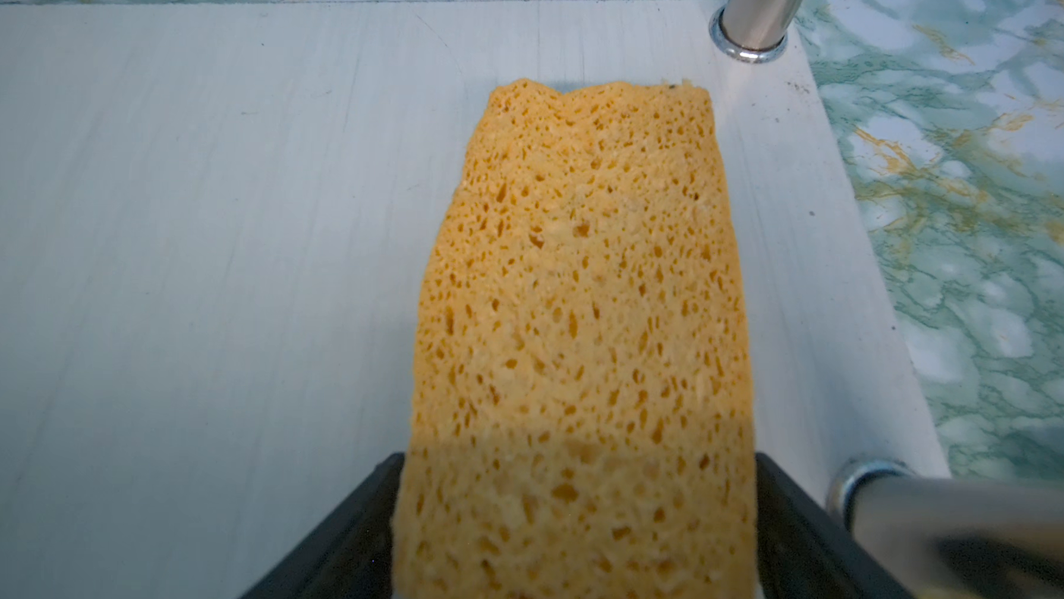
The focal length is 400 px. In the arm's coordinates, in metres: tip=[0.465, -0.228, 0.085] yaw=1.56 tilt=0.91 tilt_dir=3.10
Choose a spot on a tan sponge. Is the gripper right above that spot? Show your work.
Tan sponge: at (575, 510)
Where the gripper would land: (571, 475)
Offset right in the picture ≈ 0.000 m
Offset up in the picture ≈ -0.004 m
Picture right, in the arm's axes = (cos(yaw), sin(yaw)) = (cos(1.56), sin(1.56)) = (0.011, 1.000)
Picture up, in the arm's axes = (-sin(yaw), cos(yaw)) = (-1.000, 0.011)
Move = offset right · picture right + offset up · picture up = 0.000 · (0.011, 1.000) + (-0.004) · (-1.000, 0.011) = (0.004, 0.000) m
Target = tip + move = (0.465, -0.228) + (0.004, 0.000) = (0.469, -0.228) m
Distance to move = √(0.004² + 0.000²) = 0.004 m
Lined up (within 0.02 m)? 0.004 < 0.02, so yes
